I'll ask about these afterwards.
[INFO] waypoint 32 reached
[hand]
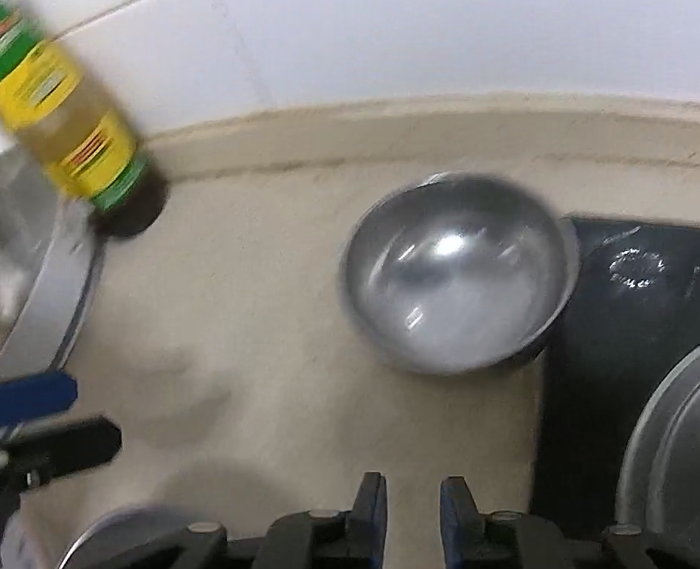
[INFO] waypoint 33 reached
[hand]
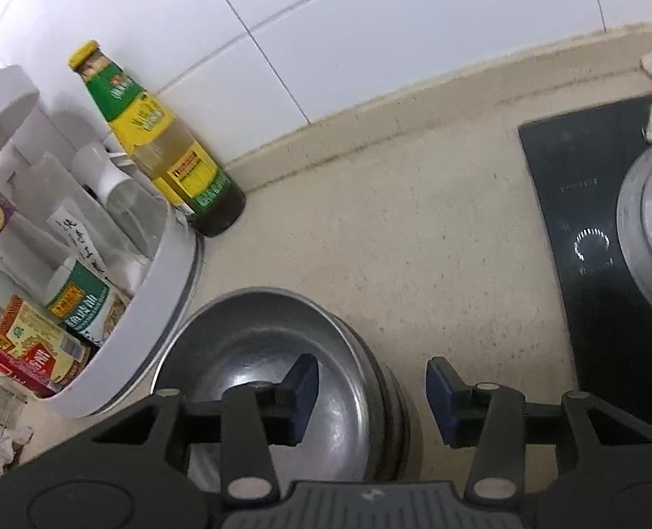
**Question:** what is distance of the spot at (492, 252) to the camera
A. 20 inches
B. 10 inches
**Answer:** B

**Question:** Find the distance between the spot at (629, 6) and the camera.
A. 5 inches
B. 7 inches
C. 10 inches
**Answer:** C

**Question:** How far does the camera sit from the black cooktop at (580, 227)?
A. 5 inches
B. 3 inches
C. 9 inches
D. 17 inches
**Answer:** C

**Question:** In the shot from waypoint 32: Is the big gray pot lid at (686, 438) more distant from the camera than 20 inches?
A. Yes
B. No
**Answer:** B

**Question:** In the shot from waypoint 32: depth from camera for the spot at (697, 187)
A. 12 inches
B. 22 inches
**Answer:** A

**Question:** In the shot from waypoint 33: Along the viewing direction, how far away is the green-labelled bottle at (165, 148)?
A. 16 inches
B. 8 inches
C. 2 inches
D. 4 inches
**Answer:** A

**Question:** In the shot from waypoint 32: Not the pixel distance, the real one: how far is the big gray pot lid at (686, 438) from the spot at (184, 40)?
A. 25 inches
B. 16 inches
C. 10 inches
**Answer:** B

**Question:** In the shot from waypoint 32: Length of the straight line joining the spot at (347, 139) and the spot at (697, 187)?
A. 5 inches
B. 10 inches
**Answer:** B

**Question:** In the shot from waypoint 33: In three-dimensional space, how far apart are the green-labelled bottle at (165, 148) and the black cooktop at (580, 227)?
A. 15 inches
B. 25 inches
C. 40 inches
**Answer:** A

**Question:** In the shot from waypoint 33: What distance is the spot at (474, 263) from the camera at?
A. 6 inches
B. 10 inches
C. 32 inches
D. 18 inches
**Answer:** B

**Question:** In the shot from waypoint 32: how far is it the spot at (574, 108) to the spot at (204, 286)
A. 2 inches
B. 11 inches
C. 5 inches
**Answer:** B

